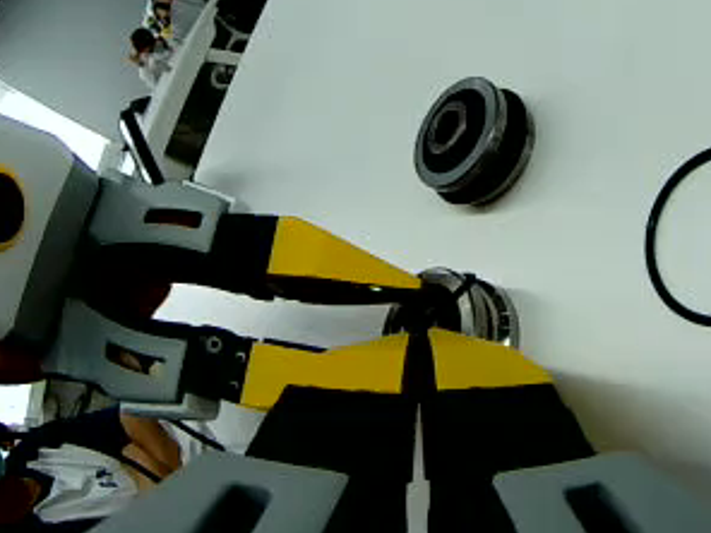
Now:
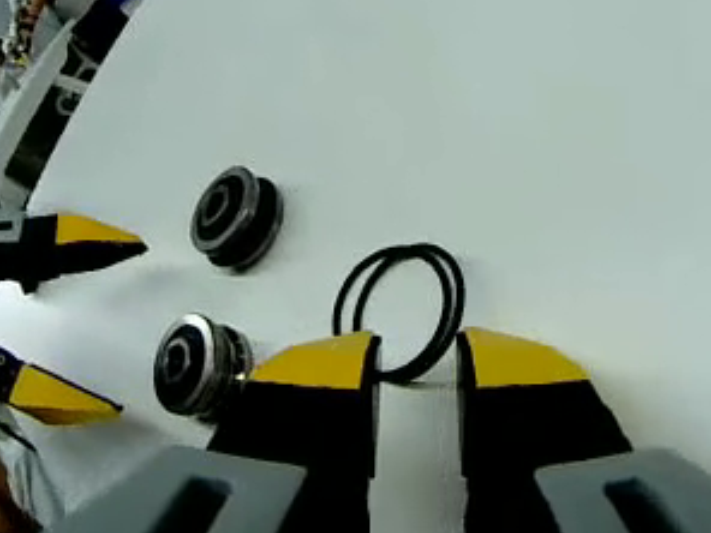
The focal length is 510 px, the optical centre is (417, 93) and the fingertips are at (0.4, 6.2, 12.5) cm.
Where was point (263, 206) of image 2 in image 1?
[512, 122]
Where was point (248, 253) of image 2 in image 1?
[495, 183]
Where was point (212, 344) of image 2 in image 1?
[468, 302]
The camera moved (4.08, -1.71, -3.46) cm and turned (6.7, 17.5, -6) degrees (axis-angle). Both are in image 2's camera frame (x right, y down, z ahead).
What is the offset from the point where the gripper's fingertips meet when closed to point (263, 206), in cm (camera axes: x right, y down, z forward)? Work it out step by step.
In image 1: (512, 122)
Lens distortion: too large to triangulate
Depth ≈ 19.7 cm
Right of the camera ≈ -6.3 cm
Down from the camera ≈ 4.6 cm
From the fingertips = (right, down, depth) − fingertips = (-6.3, 4.6, 19.7) − (0.4, 6.2, 12.5) = (-6.7, -1.6, 7.2) cm
Between the fingers? no
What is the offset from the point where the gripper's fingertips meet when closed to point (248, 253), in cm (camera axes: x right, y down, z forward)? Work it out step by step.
In image 1: (495, 183)
Lens distortion: too large to triangulate
Depth ≈ 19.1 cm
Right of the camera ≈ -6.8 cm
Down from the camera ≈ 6.5 cm
From the fingertips = (right, down, depth) − fingertips = (-6.8, 6.5, 19.1) − (0.4, 6.2, 12.5) = (-7.2, 0.3, 6.6) cm
Between the fingers? no
